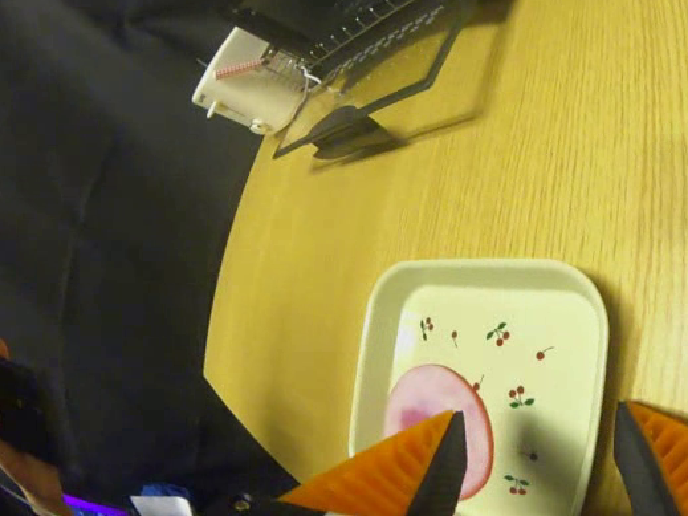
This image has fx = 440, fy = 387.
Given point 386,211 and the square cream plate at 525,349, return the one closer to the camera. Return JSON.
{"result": "square cream plate at 525,349"}
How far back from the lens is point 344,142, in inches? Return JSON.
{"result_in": 13.4}
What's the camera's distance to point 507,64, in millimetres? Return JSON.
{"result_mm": 233}
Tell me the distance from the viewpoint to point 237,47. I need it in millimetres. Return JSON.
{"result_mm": 523}
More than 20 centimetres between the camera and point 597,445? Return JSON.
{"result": false}
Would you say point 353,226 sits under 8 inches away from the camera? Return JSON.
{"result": false}
